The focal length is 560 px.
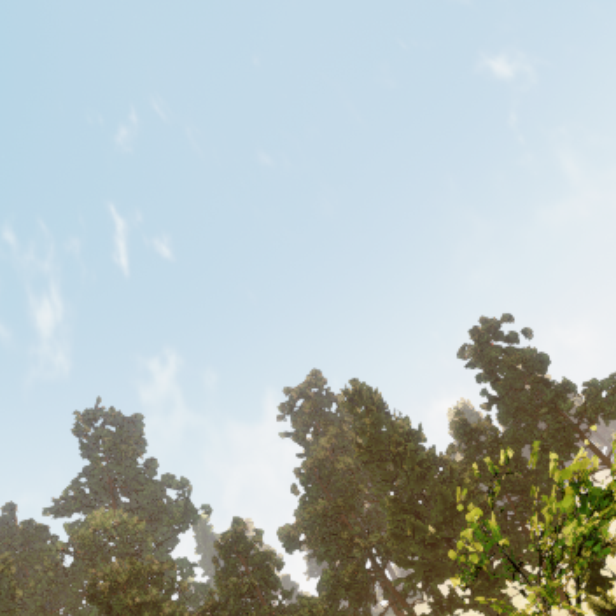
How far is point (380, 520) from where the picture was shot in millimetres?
54193

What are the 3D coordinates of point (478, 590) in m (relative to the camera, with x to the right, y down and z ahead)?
(12.03, 19.97, 37.00)

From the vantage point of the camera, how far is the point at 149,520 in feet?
225

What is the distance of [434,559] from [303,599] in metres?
11.9

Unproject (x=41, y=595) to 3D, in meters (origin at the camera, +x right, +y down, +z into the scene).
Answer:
(-30.58, 33.29, 61.54)

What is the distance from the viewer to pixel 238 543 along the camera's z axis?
5231cm

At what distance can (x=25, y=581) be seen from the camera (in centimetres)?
6688

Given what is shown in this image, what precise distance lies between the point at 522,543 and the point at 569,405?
35.3ft

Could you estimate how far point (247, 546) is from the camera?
5258 cm

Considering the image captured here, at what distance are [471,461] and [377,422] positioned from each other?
8.94 m

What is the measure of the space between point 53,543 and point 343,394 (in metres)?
42.0

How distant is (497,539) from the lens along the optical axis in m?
16.5

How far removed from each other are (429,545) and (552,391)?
596 inches

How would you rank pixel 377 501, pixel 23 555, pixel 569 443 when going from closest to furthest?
pixel 569 443, pixel 377 501, pixel 23 555

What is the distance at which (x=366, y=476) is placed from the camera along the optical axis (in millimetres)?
59257

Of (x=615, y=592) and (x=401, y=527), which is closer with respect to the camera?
(x=401, y=527)

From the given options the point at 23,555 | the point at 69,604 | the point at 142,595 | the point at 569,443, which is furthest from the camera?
the point at 23,555

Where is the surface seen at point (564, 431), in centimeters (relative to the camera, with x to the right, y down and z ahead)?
(1971, 964, 4164)

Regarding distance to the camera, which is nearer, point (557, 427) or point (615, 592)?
point (557, 427)

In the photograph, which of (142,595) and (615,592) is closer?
(142,595)

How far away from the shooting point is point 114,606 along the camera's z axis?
42229mm

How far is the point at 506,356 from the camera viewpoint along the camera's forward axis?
46.3 meters

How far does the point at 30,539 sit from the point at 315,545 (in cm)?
3868
